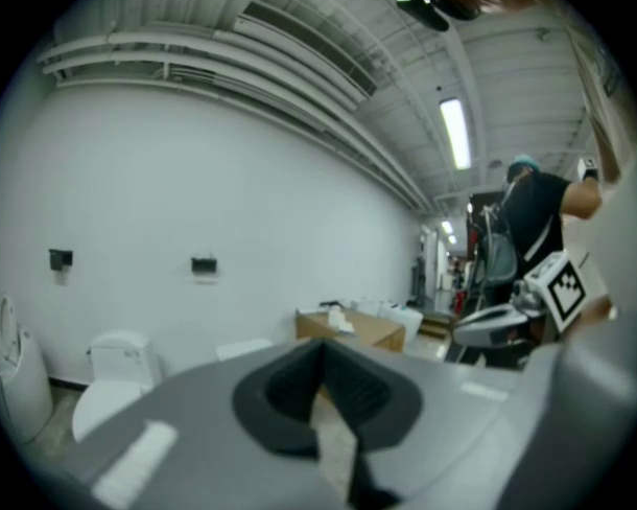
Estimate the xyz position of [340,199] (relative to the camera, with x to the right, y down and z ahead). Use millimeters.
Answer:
(266, -669, 1818)

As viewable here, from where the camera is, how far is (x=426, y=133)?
1.502 meters

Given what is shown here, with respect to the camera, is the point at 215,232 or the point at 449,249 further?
the point at 449,249

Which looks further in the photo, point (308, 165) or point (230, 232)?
point (308, 165)

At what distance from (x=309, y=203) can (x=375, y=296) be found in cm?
167.2

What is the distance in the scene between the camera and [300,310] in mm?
1347

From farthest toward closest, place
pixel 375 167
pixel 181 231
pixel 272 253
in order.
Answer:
pixel 375 167
pixel 272 253
pixel 181 231

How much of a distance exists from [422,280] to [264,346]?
368.2cm

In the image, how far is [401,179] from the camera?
2.213 m

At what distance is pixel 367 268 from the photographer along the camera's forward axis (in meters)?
2.135

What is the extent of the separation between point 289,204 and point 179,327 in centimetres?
132.8

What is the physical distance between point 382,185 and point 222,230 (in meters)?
2.504

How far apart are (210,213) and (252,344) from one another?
0.990m

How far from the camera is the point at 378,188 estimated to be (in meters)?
2.377

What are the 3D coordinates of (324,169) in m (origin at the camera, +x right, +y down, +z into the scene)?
(0.063, -0.961, 1.658)

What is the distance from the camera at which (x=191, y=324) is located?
88.0 cm

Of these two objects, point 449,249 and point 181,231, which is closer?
point 181,231

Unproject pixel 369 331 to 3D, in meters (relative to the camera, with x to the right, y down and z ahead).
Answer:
(0.369, 0.558, 1.042)

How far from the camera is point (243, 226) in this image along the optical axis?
114.6 cm

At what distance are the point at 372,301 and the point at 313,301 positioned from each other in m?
0.801

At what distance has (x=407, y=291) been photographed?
3162mm

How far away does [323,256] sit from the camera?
163.8cm

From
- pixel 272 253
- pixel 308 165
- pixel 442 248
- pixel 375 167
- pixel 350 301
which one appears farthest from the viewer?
pixel 442 248
